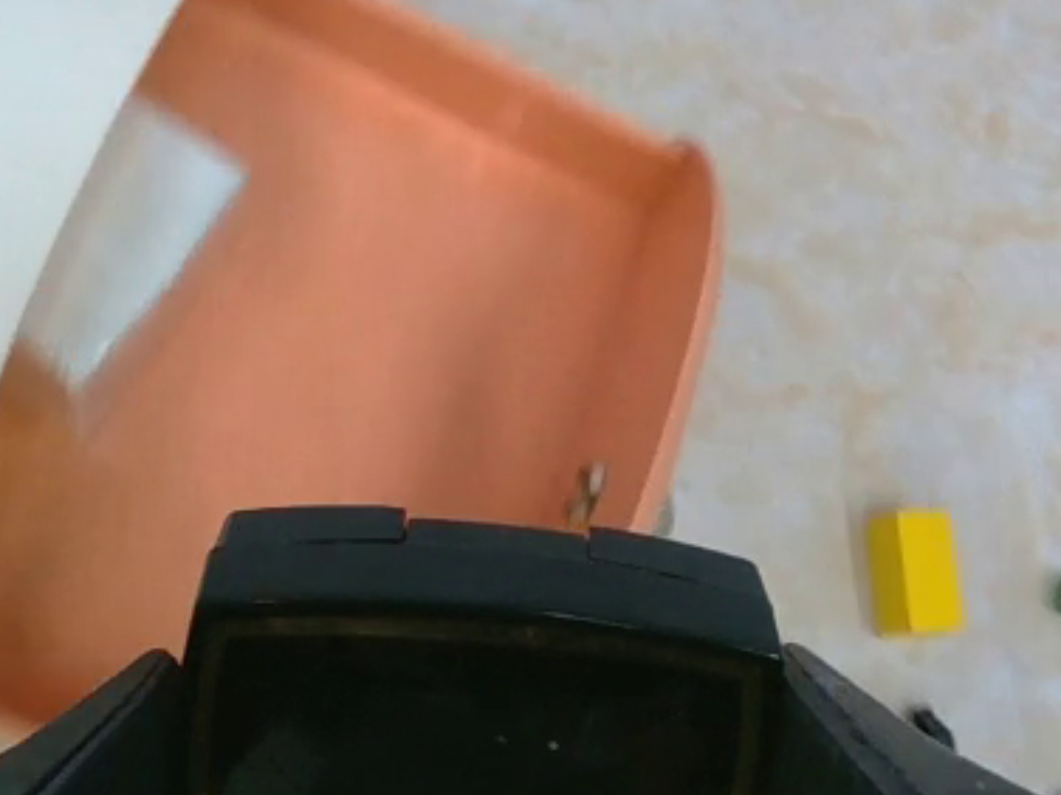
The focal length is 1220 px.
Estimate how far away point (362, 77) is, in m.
0.31
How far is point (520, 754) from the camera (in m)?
0.13
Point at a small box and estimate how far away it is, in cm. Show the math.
Position in the image: (915, 576)
Opposite edges: (909, 512), (919, 633)
Apparent size = √((919 − 909)² + (633 − 512)²) = 121 px
Actual size ≈ 4.9 cm
Depth = focal length × actual size ÷ apparent size = 1220 × 4.9 ÷ 121 = 49.4 cm
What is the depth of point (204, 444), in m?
0.28
